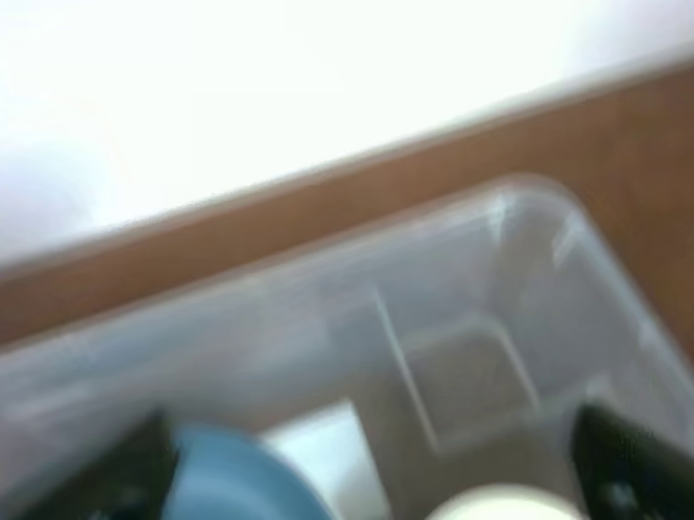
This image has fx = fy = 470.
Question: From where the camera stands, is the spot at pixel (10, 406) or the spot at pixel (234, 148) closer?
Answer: spot at pixel (10, 406)

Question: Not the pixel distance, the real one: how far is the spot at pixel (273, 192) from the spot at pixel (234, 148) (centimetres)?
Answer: 5.5

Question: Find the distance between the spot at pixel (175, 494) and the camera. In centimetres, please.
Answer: 26.7

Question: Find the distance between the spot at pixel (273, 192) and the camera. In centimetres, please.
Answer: 41.9

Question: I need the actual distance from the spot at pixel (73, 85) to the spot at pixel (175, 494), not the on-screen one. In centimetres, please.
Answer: 25.1

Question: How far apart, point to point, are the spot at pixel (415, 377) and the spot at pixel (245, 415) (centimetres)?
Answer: 11.8

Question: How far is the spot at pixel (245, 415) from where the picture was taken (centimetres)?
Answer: 32.0

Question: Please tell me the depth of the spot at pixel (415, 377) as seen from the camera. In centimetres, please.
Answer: 32.0

